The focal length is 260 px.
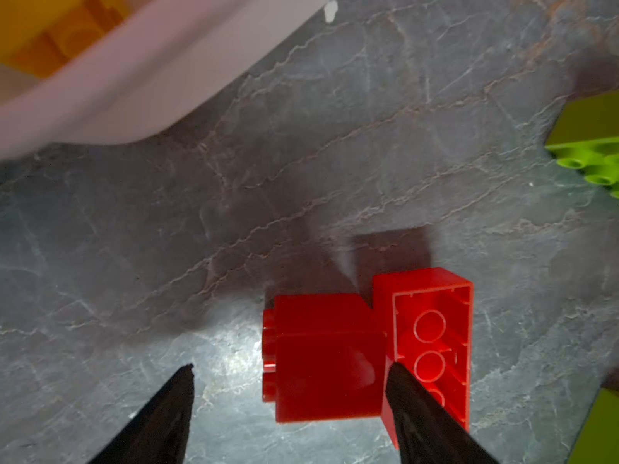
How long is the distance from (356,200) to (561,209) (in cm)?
9.8

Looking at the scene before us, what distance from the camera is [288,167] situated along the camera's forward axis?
107 mm

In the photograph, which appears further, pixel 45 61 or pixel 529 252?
pixel 529 252

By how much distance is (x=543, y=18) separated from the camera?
0.372 feet

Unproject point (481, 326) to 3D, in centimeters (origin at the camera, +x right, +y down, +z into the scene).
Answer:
(8.3, 4.3, 13.5)

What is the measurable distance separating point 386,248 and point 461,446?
69 mm

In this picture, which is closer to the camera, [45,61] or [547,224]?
[45,61]

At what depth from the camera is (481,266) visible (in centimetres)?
12.9

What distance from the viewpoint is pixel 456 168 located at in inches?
4.68

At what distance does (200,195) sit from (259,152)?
29 millimetres

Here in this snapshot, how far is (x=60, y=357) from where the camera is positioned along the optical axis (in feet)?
0.346

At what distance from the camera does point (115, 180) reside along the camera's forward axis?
98mm

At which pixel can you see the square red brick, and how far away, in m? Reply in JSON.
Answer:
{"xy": [324, 362], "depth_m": 0.092}

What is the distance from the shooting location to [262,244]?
11.1 cm

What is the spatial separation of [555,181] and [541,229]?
0.021 metres

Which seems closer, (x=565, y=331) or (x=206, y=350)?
(x=206, y=350)

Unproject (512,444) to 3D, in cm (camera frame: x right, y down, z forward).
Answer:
(10.9, 10.7, 15.0)

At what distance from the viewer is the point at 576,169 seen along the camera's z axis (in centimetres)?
12.8
